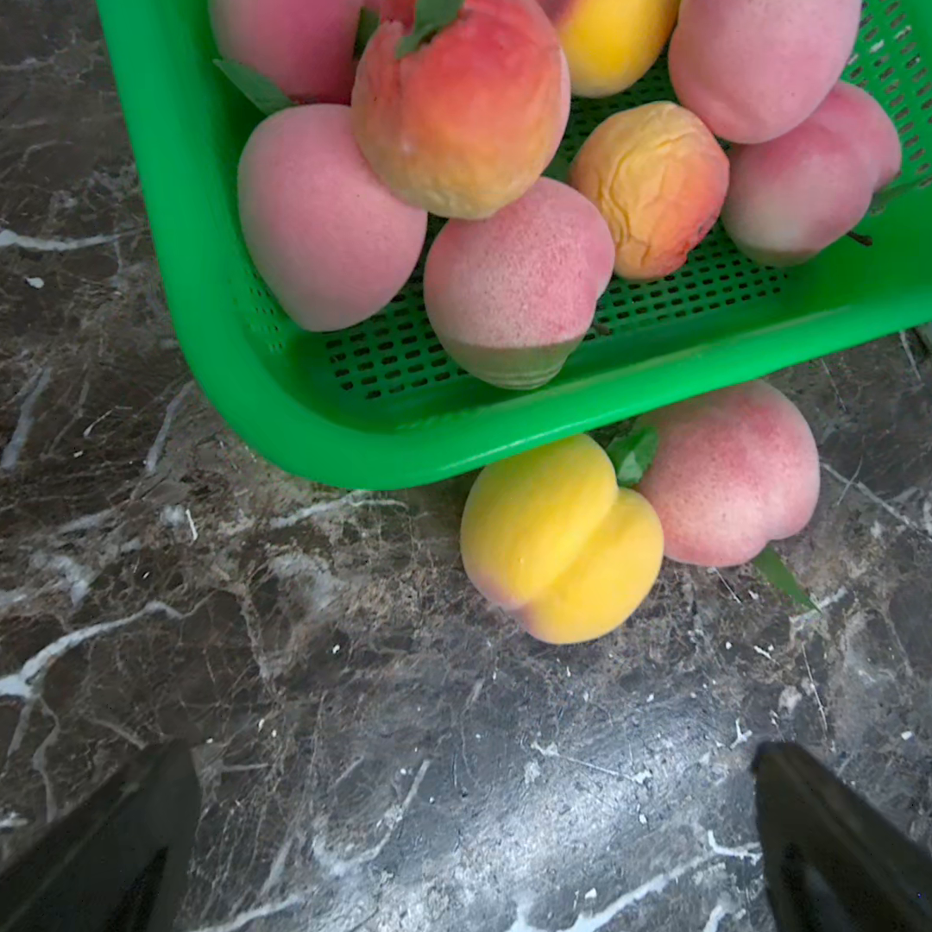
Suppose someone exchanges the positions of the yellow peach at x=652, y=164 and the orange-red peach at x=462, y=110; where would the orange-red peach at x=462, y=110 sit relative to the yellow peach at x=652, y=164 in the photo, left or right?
right
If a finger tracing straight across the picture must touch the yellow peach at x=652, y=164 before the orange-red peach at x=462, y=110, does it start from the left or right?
right
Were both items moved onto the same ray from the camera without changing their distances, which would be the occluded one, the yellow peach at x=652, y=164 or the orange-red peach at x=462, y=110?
the yellow peach
